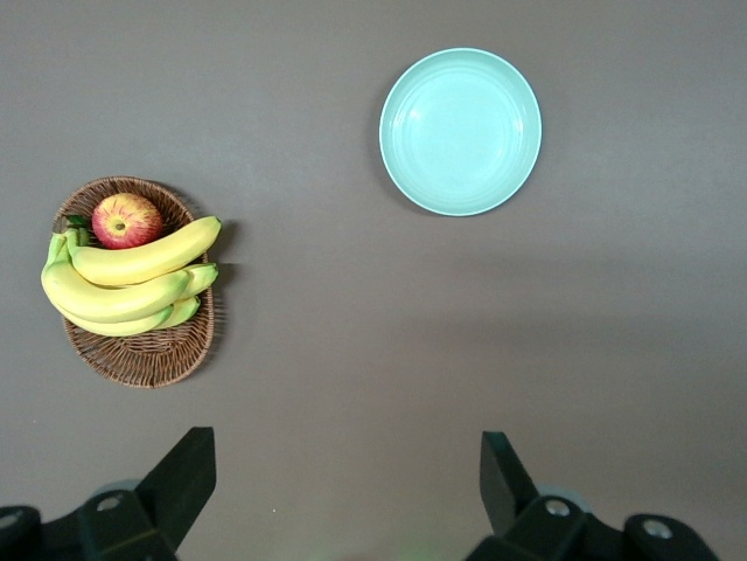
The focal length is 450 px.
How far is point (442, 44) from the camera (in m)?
0.559
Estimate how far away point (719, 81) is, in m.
0.563
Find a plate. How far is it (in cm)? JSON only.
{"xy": [460, 127], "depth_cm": 57.1}
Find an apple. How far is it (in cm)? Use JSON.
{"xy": [125, 221], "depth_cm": 53.3}
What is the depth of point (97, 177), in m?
0.592
